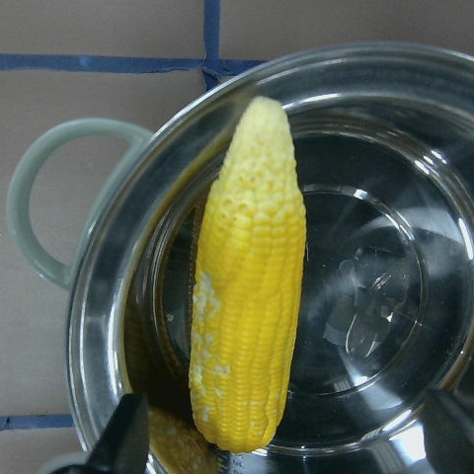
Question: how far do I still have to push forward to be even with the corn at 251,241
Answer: About 0.020m.

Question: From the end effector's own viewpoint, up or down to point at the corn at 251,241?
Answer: Up.

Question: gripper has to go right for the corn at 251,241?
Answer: No.

